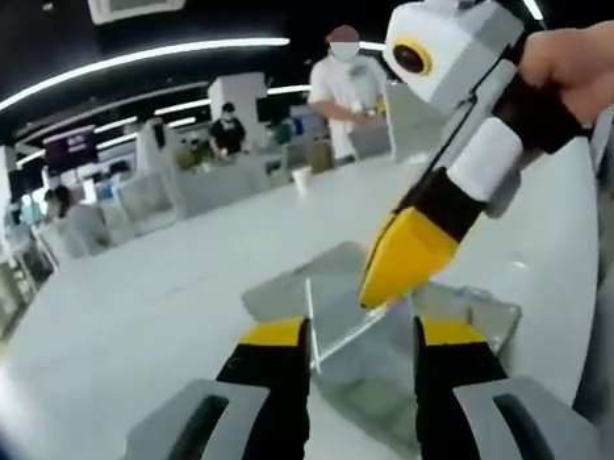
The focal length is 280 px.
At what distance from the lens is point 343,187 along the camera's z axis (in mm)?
1000

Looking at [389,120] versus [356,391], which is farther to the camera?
[389,120]

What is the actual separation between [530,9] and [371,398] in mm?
5194

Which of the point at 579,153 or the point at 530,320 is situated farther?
the point at 579,153

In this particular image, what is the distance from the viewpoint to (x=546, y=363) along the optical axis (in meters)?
0.164

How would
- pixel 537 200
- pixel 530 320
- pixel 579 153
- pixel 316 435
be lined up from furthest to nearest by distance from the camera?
pixel 579 153, pixel 537 200, pixel 530 320, pixel 316 435

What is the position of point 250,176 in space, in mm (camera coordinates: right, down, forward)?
(-262, -236, 1248)

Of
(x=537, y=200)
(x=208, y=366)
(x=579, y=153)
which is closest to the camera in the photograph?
(x=208, y=366)

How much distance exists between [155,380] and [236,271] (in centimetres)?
28.7

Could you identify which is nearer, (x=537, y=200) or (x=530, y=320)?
(x=530, y=320)

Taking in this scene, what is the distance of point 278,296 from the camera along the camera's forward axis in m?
0.299

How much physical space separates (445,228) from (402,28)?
0.111 m

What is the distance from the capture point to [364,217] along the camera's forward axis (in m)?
0.657

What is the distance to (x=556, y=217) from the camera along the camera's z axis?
0.377 metres

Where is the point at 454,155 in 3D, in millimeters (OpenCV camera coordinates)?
(60, -30, 101)

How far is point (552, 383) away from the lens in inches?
5.63

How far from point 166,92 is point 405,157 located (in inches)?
223.18

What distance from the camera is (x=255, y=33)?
346.8cm

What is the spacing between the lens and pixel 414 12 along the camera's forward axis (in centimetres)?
10.8

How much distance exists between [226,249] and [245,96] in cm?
491.6

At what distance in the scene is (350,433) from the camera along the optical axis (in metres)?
0.186

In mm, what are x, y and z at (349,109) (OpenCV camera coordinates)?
(238, -717, 1552)

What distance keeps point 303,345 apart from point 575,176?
88.5 cm
